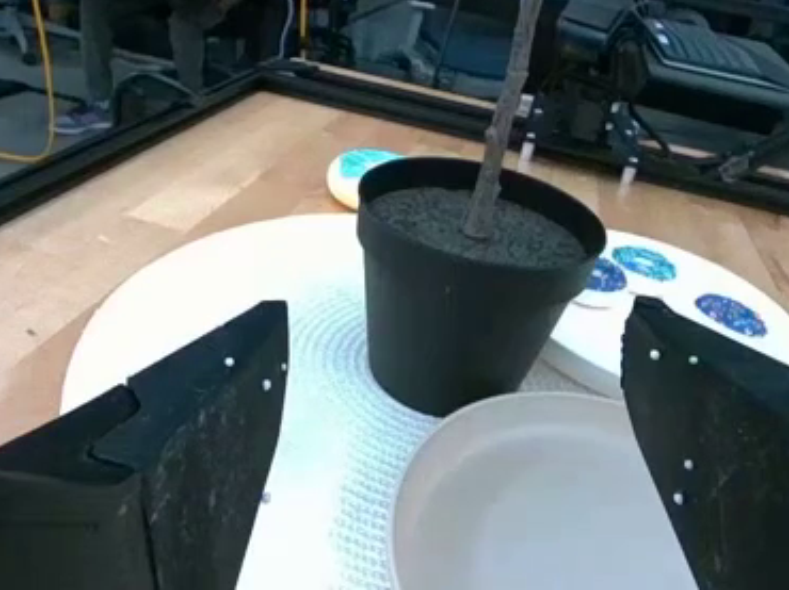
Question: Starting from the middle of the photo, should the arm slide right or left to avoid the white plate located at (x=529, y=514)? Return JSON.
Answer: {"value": "left"}

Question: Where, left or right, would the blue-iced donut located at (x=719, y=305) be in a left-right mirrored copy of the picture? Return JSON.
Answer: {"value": "left"}

